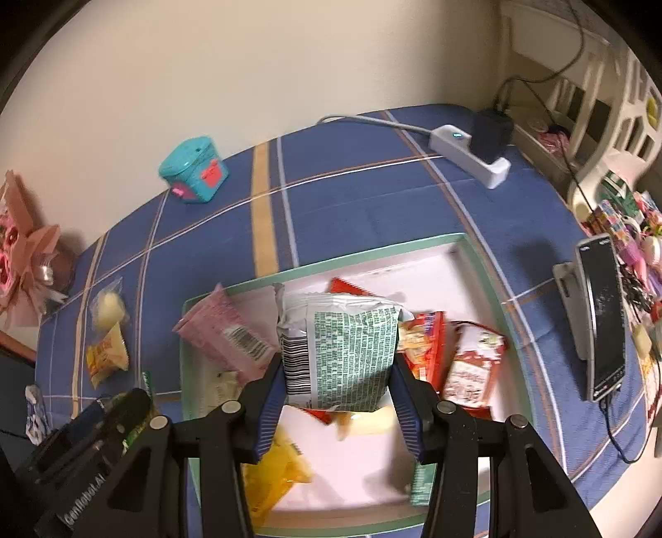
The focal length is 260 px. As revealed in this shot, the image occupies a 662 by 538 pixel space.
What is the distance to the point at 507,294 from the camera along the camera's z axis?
0.209 metres

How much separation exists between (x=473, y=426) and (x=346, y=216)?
249 millimetres

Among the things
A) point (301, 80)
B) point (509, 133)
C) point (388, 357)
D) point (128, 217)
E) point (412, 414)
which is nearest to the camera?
point (412, 414)

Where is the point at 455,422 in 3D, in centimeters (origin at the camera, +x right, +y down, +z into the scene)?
(3.7, 4.0, 6.4)

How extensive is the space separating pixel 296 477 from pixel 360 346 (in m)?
0.126

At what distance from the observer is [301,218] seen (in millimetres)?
283

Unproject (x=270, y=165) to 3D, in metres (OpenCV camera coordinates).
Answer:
(-0.097, -0.191, 0.343)

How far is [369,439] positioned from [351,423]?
44 mm

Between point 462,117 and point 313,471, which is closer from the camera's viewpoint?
point 313,471

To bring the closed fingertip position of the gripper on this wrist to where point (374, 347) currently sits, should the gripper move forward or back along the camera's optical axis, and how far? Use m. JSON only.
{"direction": "back", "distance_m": 0.027}

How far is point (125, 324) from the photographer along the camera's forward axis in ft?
0.892

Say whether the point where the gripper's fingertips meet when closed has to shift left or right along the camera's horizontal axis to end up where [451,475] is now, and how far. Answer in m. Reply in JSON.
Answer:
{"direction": "right", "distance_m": 0.027}

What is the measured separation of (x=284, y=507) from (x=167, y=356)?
0.675 ft

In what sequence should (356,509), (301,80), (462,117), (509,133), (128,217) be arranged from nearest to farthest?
(356,509), (509,133), (301,80), (462,117), (128,217)

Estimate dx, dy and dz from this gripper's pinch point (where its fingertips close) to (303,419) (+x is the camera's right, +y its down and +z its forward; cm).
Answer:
(-2.7, 7.1, 6.6)

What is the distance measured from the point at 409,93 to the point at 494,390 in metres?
0.482

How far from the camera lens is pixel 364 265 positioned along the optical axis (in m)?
0.234

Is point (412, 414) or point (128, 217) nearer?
point (412, 414)

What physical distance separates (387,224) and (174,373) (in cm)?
28.8

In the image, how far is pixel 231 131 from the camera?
13.72 inches

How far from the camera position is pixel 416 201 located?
0.271 metres

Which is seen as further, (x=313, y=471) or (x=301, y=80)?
(x=301, y=80)

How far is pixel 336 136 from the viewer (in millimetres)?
350

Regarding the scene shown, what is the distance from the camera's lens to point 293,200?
0.297 m

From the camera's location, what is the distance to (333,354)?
101 mm

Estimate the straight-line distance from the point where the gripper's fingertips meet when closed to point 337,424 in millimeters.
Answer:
94

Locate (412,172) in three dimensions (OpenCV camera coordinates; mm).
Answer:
(99, -153, 292)
